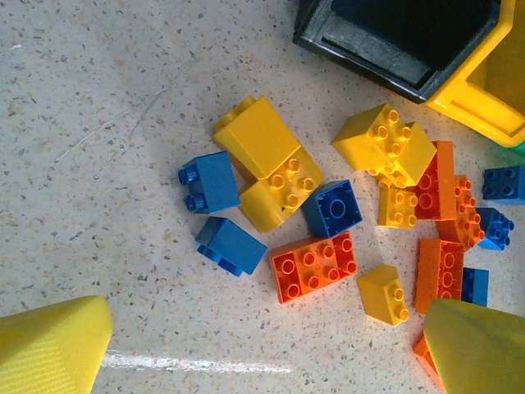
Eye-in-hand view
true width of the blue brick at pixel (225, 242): 40 mm.
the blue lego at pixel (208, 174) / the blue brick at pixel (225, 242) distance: 38 mm.
